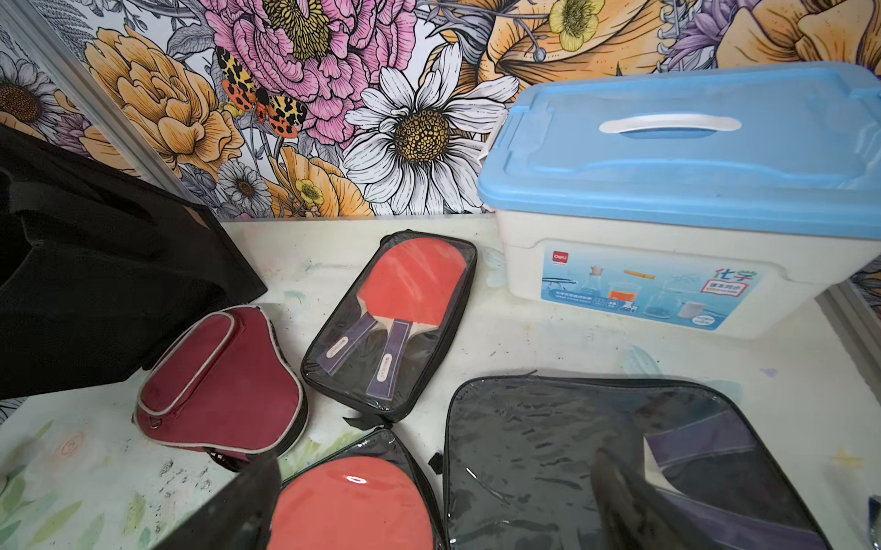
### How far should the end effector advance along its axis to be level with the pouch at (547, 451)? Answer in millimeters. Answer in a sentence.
Looking down the gripper's axis, the fingertips are behind the pouch at (547, 451) by 135 mm.

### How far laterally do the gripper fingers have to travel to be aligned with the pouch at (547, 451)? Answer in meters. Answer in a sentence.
Compared with the fingertips, the pouch at (547, 451) sits off to the side by 0.107 m to the right.

